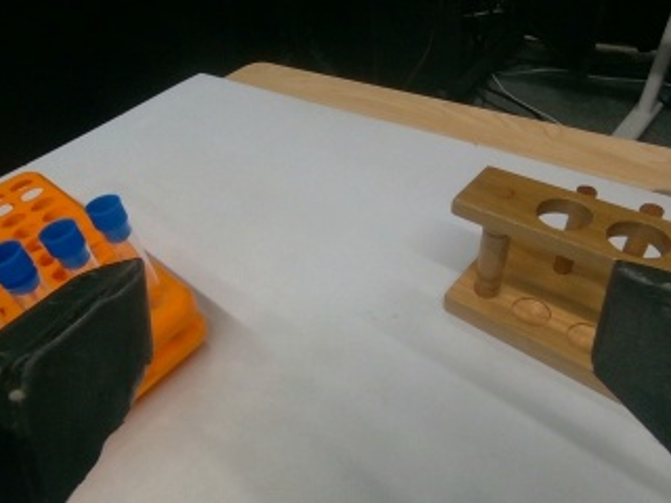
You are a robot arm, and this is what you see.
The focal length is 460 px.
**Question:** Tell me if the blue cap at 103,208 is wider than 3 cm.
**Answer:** nope

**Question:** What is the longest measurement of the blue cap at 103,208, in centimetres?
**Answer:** close to 2.2 cm

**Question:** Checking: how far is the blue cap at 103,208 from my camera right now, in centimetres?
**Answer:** I'd say 20.7 cm.

